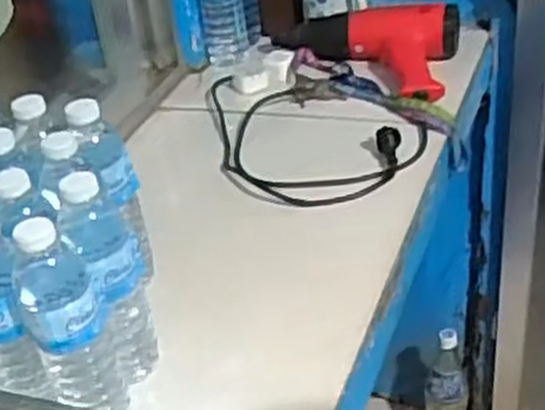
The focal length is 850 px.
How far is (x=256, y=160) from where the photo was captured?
1.039 metres

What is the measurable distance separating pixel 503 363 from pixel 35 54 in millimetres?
1023

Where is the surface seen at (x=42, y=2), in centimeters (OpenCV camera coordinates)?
(-37.1, -32.2, 139.6)

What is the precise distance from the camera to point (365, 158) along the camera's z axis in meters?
1.034

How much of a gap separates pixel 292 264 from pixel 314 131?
0.866 feet

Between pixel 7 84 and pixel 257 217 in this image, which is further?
pixel 7 84

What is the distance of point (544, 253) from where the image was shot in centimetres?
211.8

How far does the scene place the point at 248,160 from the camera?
1045 millimetres

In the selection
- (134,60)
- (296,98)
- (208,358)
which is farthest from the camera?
(134,60)

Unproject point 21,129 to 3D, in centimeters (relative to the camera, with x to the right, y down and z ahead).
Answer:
(-24.1, -7.2, 81.6)

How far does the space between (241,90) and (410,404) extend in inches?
34.51

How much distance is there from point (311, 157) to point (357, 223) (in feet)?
0.453

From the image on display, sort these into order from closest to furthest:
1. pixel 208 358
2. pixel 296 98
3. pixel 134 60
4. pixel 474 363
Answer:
pixel 208 358, pixel 296 98, pixel 134 60, pixel 474 363

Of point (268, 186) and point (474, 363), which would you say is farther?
point (474, 363)

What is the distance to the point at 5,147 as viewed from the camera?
0.770 m

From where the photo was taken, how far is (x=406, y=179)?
0.991 meters

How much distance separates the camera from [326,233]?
36.58 inches

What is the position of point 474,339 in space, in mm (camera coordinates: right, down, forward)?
(384, 258, 1610)

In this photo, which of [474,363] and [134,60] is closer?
[134,60]

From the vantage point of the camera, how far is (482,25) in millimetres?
1286

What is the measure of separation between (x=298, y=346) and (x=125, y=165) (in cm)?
23.9

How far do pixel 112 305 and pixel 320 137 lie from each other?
462 mm

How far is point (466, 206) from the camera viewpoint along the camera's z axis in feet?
4.749
